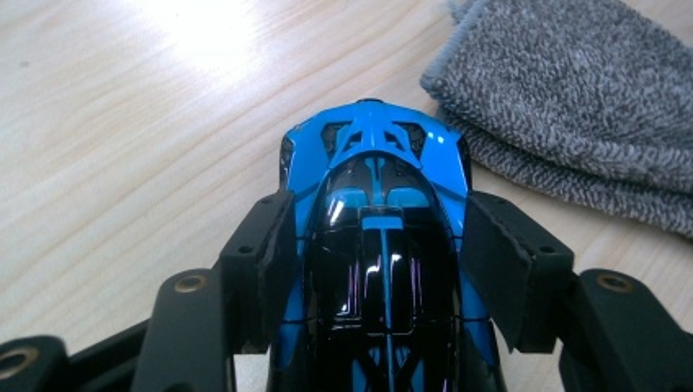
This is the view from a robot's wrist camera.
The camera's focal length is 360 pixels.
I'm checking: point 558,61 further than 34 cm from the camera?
No.
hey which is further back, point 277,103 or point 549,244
Point 277,103.
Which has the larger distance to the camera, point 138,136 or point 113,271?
Point 138,136.
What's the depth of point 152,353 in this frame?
5.1 cm.
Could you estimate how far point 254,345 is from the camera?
7.3 cm.
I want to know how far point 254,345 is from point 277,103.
11.8 cm.
